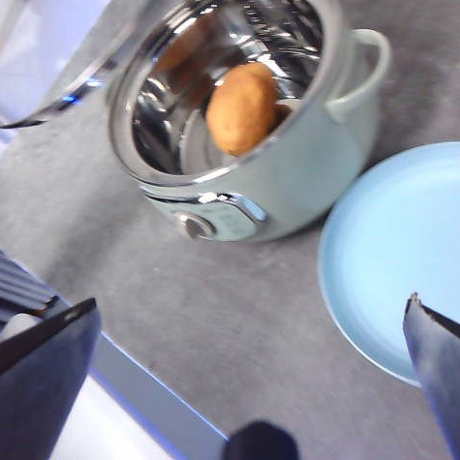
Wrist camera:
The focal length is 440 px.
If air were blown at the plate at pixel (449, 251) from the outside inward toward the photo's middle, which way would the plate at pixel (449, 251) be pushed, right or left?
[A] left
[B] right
A
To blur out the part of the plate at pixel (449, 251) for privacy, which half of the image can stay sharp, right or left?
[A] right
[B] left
B
